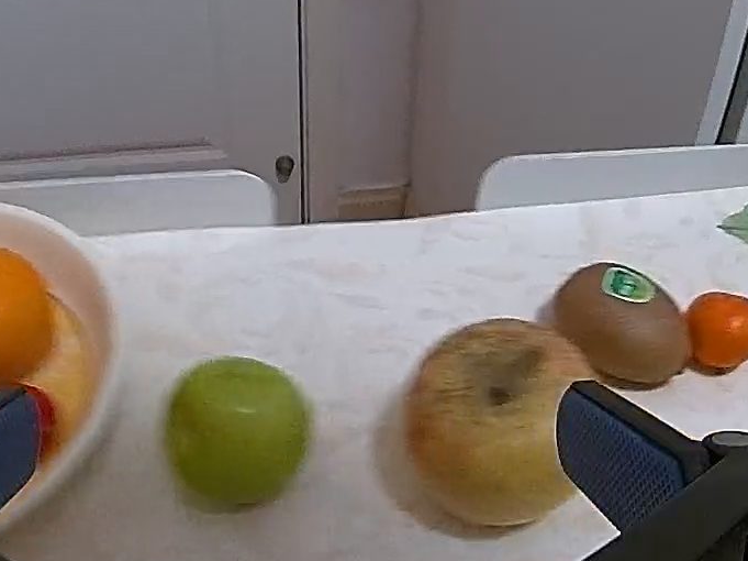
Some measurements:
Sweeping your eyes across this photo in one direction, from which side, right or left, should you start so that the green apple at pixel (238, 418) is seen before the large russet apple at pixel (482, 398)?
Left.
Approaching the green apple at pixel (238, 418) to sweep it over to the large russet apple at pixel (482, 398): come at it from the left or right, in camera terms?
Left.
